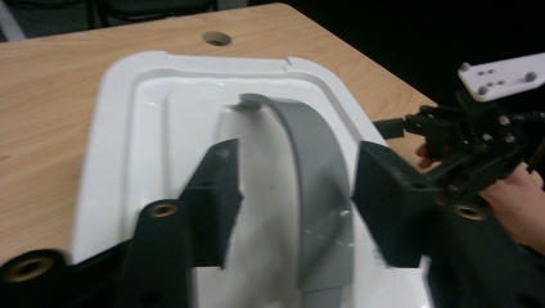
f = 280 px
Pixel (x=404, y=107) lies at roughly 46.0 cm from the camera.
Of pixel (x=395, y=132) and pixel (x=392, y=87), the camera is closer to pixel (x=395, y=132).
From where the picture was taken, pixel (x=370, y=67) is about 52.3 cm away.
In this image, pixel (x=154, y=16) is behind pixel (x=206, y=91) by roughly 73.5 cm.
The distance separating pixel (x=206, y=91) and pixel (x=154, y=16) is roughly 91.4 cm.
